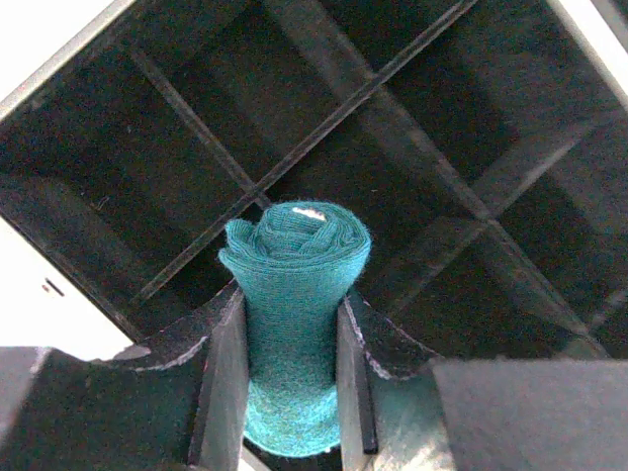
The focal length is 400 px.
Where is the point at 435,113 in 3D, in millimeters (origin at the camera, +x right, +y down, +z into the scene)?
(73, -73, 236)

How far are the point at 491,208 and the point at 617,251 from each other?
84mm

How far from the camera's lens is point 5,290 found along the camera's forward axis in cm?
15.4

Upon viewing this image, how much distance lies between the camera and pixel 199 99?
22.4 cm

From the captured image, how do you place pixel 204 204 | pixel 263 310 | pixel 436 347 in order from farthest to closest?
pixel 436 347 → pixel 204 204 → pixel 263 310

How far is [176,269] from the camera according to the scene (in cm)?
17.9

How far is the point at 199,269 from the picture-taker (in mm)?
231

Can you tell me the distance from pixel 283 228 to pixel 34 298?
0.361ft

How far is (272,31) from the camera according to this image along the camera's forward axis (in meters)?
0.220

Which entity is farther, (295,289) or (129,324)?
(129,324)

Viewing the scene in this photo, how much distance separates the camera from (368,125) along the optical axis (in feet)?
0.729

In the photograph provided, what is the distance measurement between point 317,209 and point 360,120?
0.119m

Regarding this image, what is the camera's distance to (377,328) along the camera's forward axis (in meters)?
0.093

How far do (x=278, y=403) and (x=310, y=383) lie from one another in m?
0.012

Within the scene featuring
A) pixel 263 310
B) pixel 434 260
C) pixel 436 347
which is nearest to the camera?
pixel 263 310

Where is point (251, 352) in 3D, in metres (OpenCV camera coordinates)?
(-0.014, 0.025, 0.086)

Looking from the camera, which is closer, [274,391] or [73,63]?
[274,391]

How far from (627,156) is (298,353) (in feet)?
0.626

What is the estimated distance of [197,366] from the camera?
2.61 inches

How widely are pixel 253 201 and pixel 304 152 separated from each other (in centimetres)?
3.3

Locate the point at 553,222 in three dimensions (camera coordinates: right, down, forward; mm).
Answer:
(146, -8, 240)

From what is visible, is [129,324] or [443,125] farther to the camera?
[443,125]

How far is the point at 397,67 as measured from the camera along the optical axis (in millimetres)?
185
